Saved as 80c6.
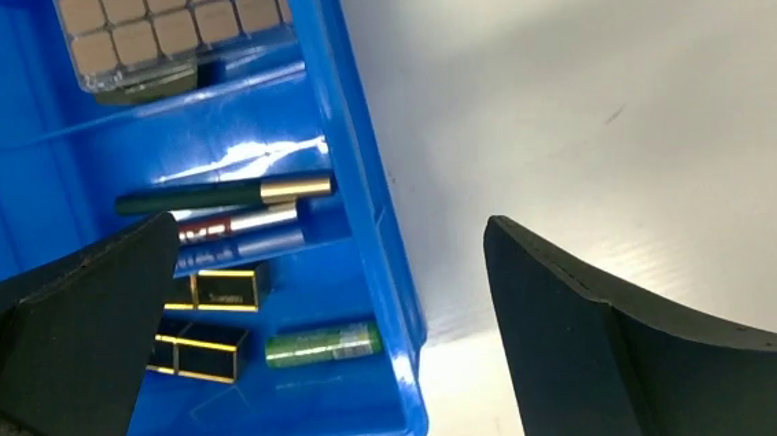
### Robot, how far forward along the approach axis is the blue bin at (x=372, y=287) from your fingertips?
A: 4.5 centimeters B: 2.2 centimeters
B

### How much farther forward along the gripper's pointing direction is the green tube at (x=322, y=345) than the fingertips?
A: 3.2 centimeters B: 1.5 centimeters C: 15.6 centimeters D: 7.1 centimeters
A

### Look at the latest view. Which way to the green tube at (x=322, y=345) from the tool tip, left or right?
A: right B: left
B

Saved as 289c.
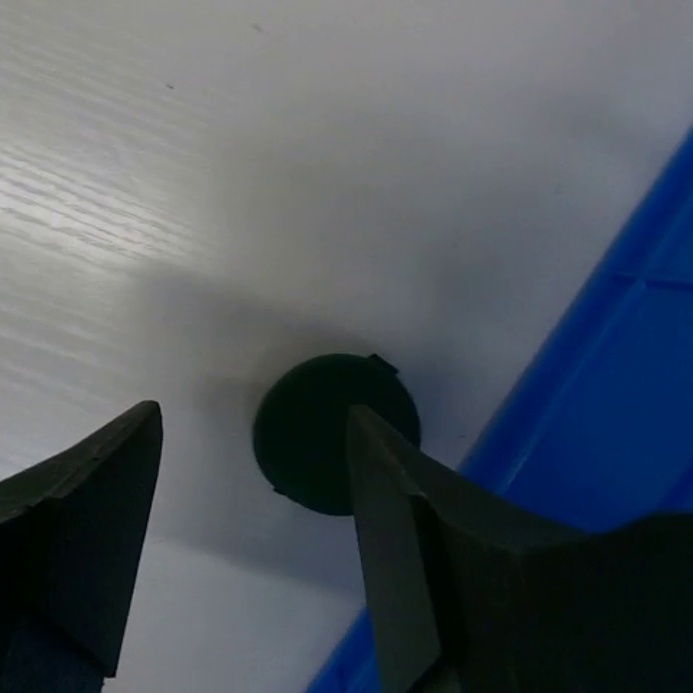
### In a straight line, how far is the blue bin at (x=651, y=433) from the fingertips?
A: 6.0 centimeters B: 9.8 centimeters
B

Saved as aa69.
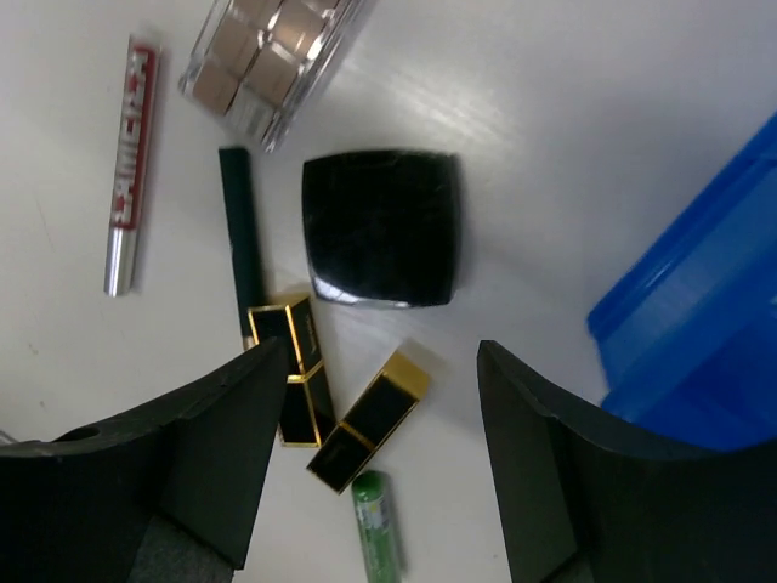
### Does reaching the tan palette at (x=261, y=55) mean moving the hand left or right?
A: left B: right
A

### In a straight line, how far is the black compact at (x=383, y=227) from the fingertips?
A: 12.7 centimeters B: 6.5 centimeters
B

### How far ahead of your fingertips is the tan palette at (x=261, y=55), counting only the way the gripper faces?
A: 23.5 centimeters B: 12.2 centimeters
B

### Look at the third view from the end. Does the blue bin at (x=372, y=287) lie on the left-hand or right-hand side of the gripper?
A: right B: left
A

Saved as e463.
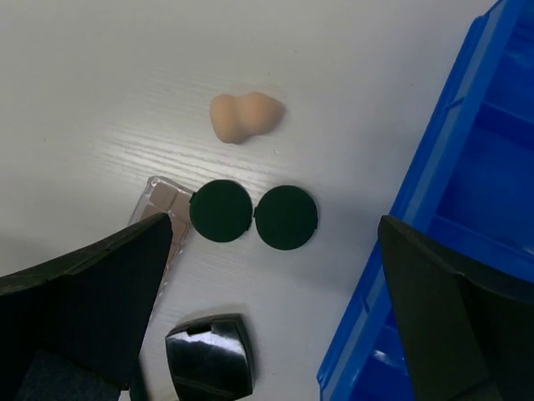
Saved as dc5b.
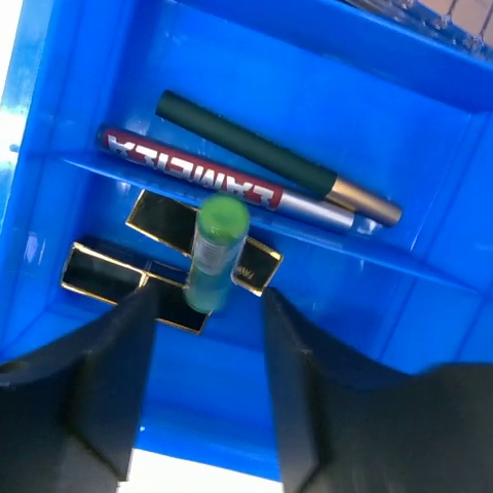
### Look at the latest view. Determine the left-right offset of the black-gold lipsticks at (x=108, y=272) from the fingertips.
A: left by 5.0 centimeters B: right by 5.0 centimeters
A

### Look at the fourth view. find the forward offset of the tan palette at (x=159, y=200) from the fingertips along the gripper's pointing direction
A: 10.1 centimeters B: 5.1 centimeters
A

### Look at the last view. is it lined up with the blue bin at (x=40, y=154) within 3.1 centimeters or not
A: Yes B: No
B

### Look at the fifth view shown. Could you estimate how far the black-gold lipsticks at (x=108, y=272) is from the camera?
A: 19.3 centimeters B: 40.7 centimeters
A

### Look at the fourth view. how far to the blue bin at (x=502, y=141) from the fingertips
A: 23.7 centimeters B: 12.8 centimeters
A

